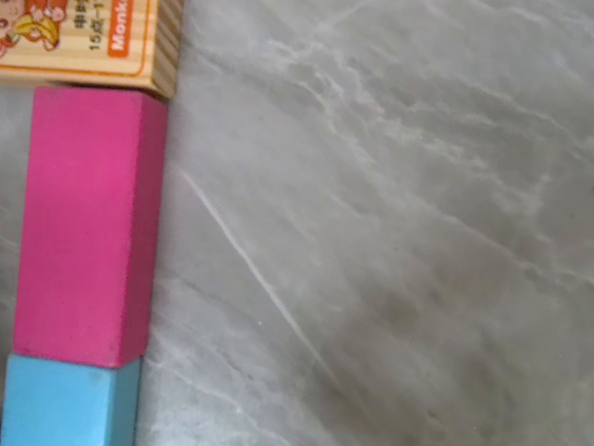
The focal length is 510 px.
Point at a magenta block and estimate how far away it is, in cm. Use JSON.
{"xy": [96, 130], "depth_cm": 11.9}
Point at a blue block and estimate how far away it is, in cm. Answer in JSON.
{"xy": [66, 429], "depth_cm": 12.0}
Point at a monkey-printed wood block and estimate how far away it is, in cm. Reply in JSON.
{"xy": [37, 15], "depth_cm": 12.2}
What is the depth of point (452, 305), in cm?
12.0
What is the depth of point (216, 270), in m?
0.129
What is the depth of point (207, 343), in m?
0.129
